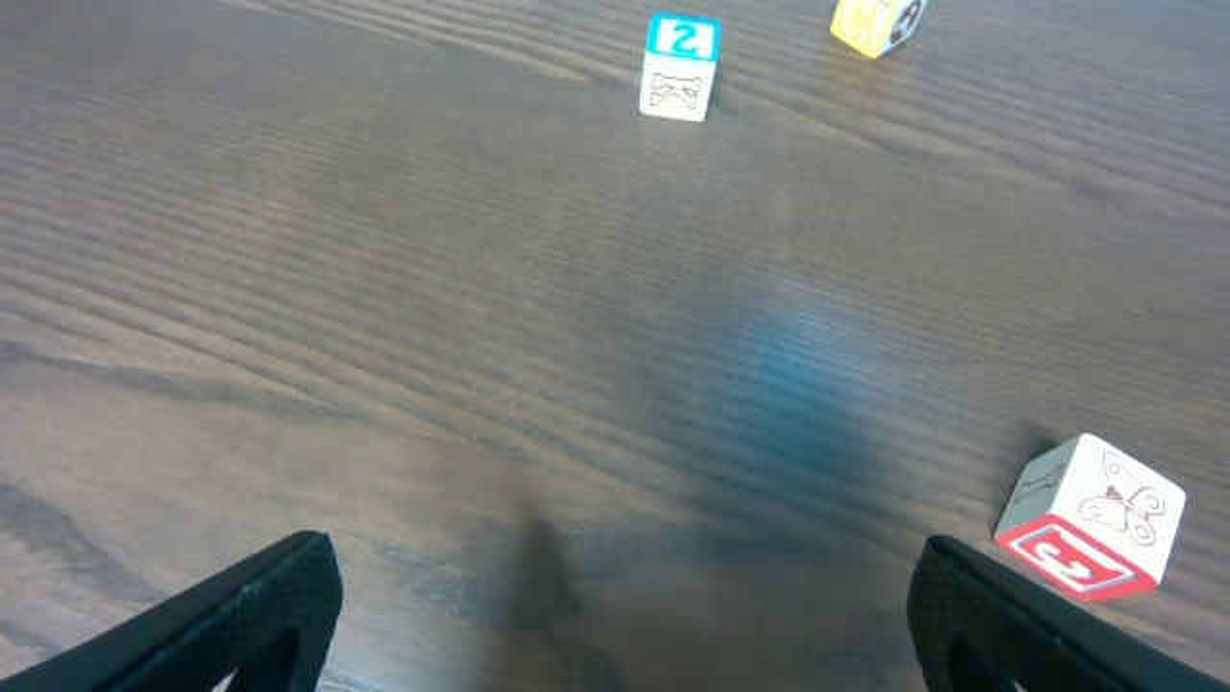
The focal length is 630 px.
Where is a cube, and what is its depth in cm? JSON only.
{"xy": [877, 29], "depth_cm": 29.7}
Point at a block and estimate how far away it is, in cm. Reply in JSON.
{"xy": [1086, 527], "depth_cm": 16.2}
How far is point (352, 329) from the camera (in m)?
0.21
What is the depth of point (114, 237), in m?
0.23
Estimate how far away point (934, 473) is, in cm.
20.0
